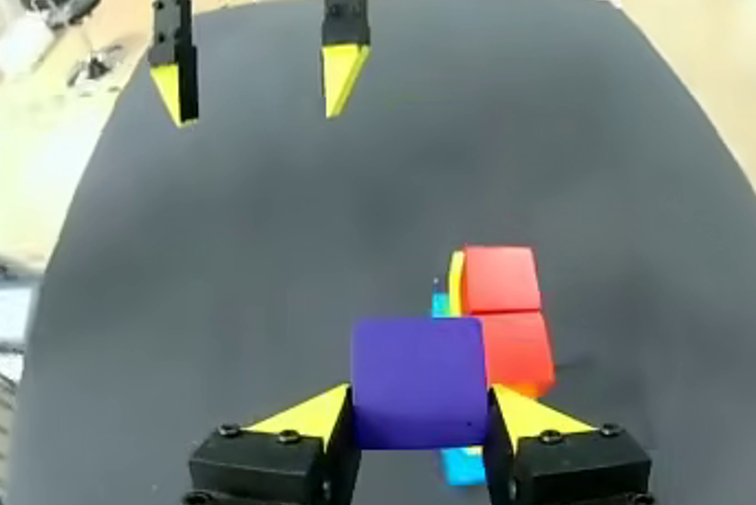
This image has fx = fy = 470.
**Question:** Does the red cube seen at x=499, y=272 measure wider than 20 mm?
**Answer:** yes

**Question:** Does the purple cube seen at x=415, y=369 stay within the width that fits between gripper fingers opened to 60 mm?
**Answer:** yes

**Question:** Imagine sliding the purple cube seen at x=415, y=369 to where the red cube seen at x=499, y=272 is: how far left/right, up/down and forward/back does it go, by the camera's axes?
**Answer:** 30 mm to the right, 11 mm up, 95 mm forward

